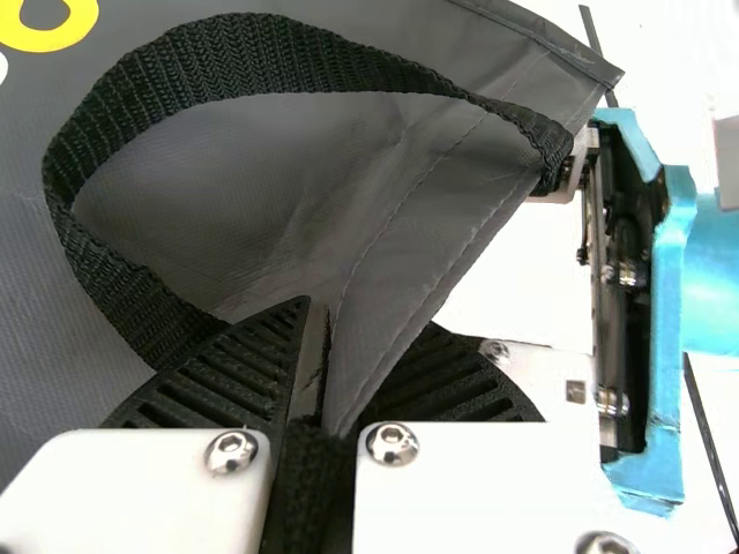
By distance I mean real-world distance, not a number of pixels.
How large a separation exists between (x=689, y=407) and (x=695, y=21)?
505mm

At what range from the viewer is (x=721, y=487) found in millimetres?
433

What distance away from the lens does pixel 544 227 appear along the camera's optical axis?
42.1 centimetres

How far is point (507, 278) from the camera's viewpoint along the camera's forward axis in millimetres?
393

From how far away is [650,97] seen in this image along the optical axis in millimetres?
525

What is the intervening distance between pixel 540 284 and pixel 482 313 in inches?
2.82

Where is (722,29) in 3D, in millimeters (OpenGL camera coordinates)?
(485, 331, -615)

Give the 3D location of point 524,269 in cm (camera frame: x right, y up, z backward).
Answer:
(13.9, 0.0, -40.2)

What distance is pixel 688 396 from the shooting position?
1.459 ft

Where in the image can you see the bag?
(397,248)

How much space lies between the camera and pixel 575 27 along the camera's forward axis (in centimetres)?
49.5

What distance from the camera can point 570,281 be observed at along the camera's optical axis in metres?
0.420

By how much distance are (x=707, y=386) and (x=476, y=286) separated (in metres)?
0.290

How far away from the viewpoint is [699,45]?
0.587 m
